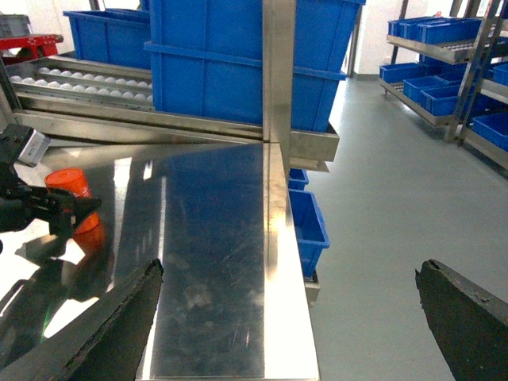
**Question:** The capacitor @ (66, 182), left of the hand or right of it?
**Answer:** left

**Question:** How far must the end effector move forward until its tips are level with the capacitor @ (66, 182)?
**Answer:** 11.4 in

